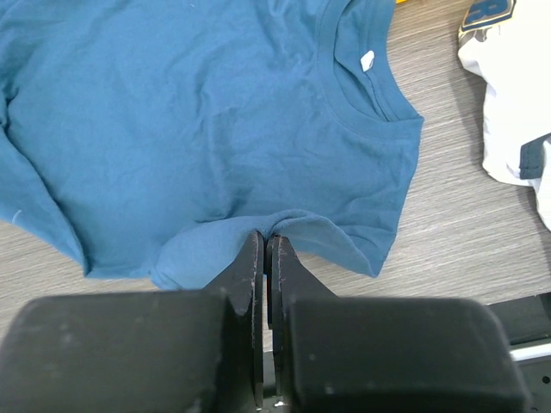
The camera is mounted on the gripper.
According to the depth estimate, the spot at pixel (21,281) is 39.0 cm from the camera.
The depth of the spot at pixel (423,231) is 33.0 cm.
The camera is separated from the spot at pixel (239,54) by 37.5 cm.
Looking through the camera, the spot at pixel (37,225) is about 38.5 cm away.
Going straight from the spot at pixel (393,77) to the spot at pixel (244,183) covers 19.4 cm.
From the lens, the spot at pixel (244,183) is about 36.1 cm away.
